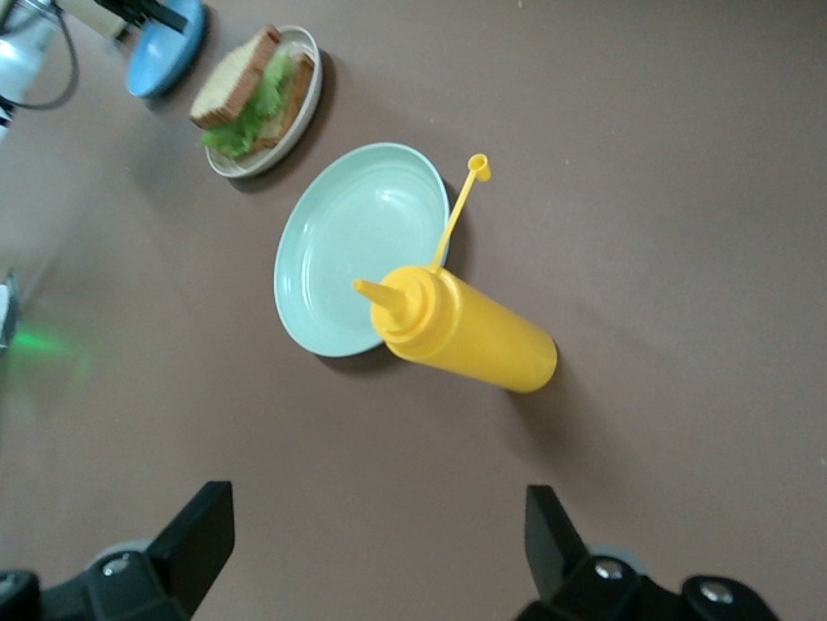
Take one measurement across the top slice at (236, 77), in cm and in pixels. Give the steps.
Physical size ≈ 14.1 cm
Edge pixels: (202, 127), (272, 25)
Size in pixels = sqrt((272 - 202)^2 + (127 - 25)^2) = 124 px
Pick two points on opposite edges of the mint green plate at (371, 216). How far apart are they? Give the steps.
Physical size ≈ 19.8 cm
Edge pixels: (296, 341), (414, 150)
Size in pixels = sqrt((414 - 296)^2 + (341 - 150)^2) = 225 px
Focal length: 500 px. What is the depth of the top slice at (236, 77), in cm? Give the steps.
Depth = focal length * physical size / size in pixels = 500 * 14.1 / 124 = 56.9 cm
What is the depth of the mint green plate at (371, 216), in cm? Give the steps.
Depth = focal length * physical size / size in pixels = 500 * 19.8 / 225 = 44.0 cm
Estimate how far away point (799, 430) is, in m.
0.250
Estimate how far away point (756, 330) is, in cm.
27.4
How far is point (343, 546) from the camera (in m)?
0.391
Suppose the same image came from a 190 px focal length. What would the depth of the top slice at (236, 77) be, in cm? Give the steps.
Depth = focal length * physical size / size in pixels = 190 * 14.1 / 124 = 21.6 cm
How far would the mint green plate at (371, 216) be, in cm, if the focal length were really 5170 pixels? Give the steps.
Depth = focal length * physical size / size in pixels = 5170 * 19.8 / 225 = 455.0 cm
